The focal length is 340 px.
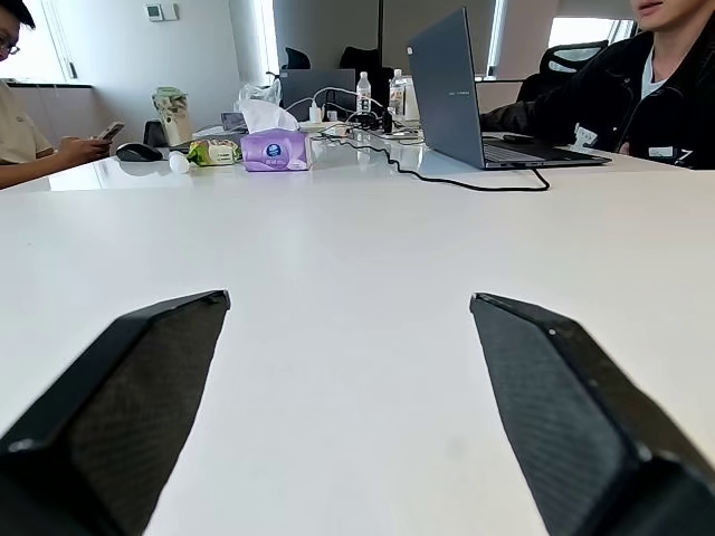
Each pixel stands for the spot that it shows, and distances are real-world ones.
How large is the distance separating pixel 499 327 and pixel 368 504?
8.1cm

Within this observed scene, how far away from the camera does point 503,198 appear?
445 mm

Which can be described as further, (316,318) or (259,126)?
(259,126)

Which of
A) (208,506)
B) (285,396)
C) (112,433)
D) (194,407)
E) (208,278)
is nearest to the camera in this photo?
(112,433)

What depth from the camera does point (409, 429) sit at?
145mm

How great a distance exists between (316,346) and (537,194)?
40.9cm

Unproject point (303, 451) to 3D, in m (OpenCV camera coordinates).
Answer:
(-0.023, 0.066, 0.136)

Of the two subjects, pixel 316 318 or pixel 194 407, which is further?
pixel 316 318

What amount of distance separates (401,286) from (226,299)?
166mm

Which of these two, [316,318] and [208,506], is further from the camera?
[316,318]

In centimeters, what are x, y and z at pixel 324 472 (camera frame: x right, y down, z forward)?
(-1.3, 7.0, 12.8)

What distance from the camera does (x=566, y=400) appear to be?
5.8 centimetres

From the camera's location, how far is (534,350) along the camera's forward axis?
0.222ft

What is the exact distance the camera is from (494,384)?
0.087 m

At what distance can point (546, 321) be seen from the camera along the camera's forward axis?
68 millimetres

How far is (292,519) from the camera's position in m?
0.114

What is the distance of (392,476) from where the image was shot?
128 mm

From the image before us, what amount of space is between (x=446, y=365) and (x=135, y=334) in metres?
0.148

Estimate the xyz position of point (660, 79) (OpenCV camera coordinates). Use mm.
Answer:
(705, -487, 781)

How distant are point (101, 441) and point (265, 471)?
89 mm

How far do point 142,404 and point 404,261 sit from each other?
24.1cm

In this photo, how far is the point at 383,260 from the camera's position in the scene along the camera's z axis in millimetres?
290

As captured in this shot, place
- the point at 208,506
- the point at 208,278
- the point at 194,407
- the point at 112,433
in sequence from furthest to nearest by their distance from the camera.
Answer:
the point at 208,278
the point at 208,506
the point at 194,407
the point at 112,433
